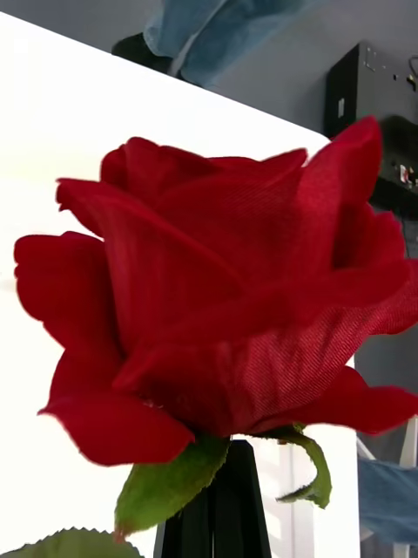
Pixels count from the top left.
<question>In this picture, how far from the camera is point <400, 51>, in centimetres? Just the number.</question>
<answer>196.5</answer>
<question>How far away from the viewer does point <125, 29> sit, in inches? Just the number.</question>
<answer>45.5</answer>
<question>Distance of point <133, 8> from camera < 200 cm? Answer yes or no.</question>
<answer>Yes.</answer>
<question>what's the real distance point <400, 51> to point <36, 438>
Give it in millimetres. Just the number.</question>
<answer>2572</answer>
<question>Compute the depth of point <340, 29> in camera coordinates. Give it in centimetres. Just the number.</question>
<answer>175.9</answer>
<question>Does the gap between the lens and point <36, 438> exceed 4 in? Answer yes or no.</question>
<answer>Yes.</answer>
